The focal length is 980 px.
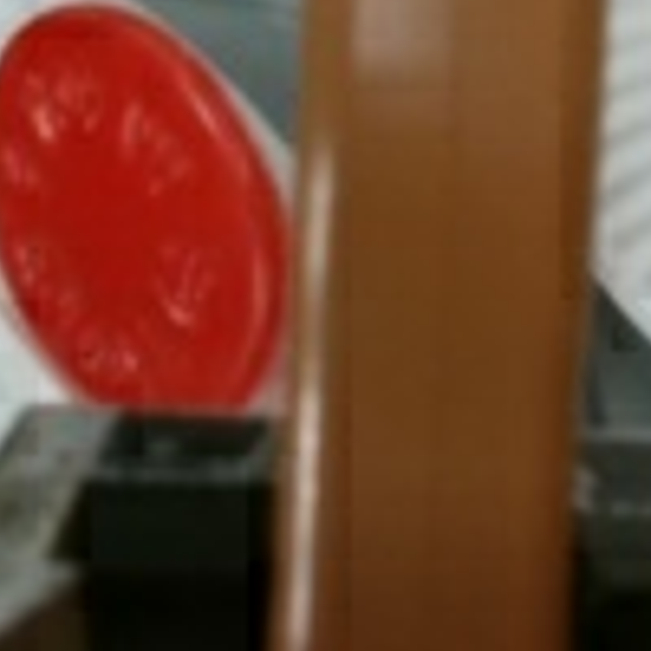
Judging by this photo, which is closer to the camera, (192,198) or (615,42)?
(192,198)

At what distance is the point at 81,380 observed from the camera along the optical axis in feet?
0.543

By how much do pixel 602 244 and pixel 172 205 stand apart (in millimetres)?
91

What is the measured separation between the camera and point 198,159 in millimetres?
132

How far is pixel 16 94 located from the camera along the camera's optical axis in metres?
0.152

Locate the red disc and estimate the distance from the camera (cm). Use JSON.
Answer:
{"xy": [133, 231], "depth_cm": 14.6}

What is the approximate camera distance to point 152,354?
0.153 m

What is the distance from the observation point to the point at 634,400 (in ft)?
0.697

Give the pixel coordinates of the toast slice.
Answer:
(439, 328)

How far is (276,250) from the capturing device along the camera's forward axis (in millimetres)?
132

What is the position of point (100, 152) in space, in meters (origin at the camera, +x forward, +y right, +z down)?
(0.145, -0.032, -0.025)

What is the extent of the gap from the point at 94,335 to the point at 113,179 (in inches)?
1.12

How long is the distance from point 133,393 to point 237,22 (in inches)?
4.87

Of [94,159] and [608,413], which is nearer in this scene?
[94,159]

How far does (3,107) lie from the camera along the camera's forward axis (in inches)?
6.11

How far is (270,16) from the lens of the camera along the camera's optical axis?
243mm

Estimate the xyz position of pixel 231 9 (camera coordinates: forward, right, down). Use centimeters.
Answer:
(24.8, -2.3, -7.8)

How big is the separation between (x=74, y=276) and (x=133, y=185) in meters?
0.024
